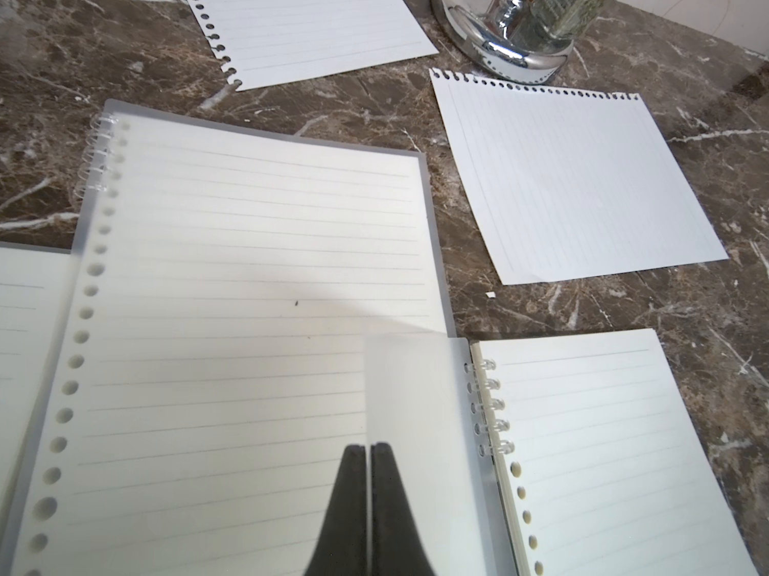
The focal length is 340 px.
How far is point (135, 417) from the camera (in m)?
0.14
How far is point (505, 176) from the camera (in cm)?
26.1
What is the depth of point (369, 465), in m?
0.09
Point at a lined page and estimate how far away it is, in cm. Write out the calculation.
Pixel: (302, 21)
Edge pixels: (201, 26), (419, 26)
Size in pixels = 419 - 201 = 218 px
Physical size ≈ 17.6 cm
Depth = focal length * physical size / size in pixels = 340 * 17.6 / 218 = 27.4 cm
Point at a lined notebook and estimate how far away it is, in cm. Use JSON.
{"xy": [615, 504], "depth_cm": 18.5}
